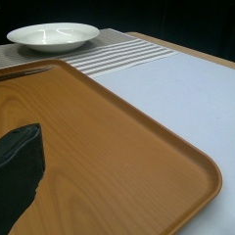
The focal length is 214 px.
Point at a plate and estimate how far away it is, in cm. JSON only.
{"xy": [54, 34], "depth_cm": 56.0}
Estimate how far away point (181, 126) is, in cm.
27.4
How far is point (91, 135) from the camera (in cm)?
24.8
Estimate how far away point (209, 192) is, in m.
0.183
